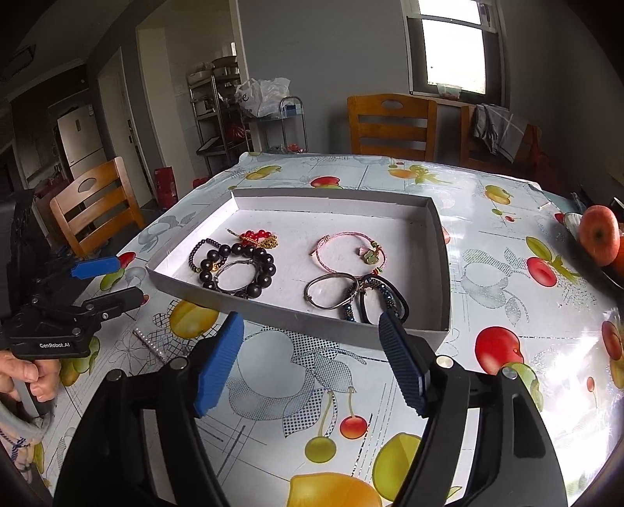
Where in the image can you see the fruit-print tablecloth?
(527, 312)

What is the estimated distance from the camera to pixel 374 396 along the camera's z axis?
139 mm

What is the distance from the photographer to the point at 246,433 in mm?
125

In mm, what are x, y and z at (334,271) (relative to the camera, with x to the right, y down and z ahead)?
(25, 15, 231)

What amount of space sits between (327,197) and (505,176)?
0.442 metres

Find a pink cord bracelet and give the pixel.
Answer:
(349,252)

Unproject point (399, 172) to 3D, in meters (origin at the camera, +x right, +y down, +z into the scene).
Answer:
(0.181, -0.166, 0.433)

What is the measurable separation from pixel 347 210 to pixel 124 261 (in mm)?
356

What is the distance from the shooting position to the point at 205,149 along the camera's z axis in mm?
2171

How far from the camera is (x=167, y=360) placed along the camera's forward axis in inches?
6.78

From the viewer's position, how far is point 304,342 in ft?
0.593

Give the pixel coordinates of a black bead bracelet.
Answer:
(238, 269)

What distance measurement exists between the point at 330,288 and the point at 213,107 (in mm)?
2490

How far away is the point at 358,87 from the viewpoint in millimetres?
984

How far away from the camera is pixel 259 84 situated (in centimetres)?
92.8

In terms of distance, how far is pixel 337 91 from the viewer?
40.83 inches

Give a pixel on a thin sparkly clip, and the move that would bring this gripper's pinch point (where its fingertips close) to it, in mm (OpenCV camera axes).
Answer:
(150,345), offset (-151, 49, 52)

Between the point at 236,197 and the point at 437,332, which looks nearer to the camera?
the point at 437,332

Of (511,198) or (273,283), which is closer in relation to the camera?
(273,283)

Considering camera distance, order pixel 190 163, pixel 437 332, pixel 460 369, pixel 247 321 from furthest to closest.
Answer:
1. pixel 190 163
2. pixel 247 321
3. pixel 437 332
4. pixel 460 369

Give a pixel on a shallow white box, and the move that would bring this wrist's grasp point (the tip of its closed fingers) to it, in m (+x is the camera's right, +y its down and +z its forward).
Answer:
(273, 312), offset (-0.027, 0.005, 0.041)

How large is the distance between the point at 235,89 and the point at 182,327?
286.6 centimetres
